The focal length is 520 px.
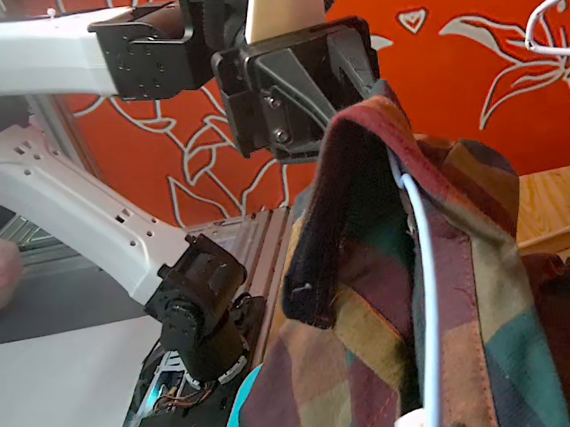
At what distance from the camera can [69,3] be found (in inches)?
31.29

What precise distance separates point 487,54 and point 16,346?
0.754 meters

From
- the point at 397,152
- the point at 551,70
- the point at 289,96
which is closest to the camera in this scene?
the point at 397,152

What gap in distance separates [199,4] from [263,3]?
0.108 metres

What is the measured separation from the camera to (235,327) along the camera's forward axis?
25.53 inches

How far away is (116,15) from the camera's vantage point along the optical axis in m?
0.434

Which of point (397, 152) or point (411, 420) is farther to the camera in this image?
point (397, 152)

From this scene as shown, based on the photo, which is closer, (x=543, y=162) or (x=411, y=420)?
(x=411, y=420)

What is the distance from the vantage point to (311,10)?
0.306 m

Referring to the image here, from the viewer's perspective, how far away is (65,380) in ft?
2.441

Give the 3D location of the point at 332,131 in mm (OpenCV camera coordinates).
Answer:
(16, -25, 168)

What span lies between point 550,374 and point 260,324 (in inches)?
23.04

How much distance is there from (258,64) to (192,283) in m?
0.302

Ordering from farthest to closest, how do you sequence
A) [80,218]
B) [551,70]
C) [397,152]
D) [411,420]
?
[551,70] → [80,218] → [397,152] → [411,420]

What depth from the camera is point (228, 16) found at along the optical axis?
379 millimetres

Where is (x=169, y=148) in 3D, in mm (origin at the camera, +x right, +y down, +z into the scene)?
(-168, -100, 891)

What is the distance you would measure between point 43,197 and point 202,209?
0.396 metres

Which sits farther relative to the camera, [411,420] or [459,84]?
[459,84]

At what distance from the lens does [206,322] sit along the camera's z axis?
57.8cm

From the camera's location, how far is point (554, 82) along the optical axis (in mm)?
723

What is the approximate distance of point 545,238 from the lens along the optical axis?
60.8 centimetres

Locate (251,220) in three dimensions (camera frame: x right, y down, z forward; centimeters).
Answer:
(-4.5, 0.7, 91.4)

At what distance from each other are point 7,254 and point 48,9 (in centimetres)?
33.9
